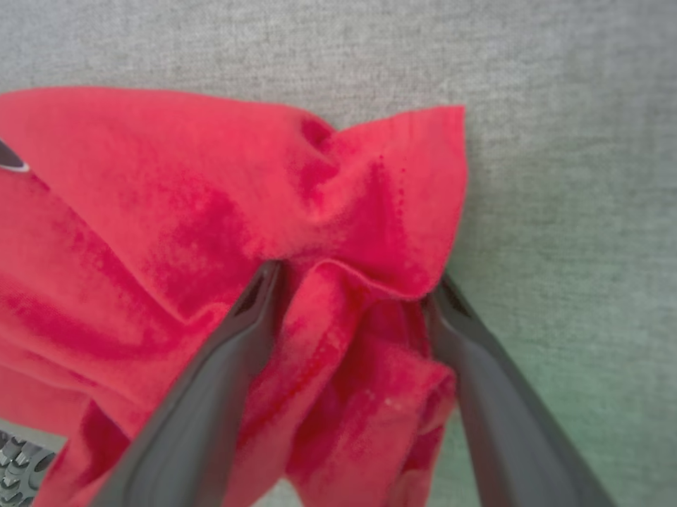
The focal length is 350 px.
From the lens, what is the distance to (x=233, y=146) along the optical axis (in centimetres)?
8.7

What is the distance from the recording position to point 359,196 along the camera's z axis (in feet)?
0.26

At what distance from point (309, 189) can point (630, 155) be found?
0.07m

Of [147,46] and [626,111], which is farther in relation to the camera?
[147,46]

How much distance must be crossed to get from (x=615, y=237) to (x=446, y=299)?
0.135 feet

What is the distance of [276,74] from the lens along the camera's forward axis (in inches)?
3.64

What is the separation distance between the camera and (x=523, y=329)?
0.09m

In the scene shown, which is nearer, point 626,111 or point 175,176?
point 626,111

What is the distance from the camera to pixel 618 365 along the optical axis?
8.1cm

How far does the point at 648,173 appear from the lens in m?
0.07

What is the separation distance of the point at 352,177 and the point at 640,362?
0.08m

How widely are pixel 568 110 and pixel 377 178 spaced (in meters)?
0.05

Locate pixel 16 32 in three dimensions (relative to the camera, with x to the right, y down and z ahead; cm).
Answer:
(-11.9, -8.2, 12.1)

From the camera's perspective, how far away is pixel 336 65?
0.287 ft

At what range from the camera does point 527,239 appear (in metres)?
0.08

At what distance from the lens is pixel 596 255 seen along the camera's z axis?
7.8 cm

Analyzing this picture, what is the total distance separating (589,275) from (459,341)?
36 mm

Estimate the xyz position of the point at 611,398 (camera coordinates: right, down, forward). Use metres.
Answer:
(0.069, 0.037, 0.083)

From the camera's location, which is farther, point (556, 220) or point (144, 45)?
point (144, 45)

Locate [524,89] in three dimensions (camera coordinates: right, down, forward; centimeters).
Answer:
(4.3, -3.8, 7.7)

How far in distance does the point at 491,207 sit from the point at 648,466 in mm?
80
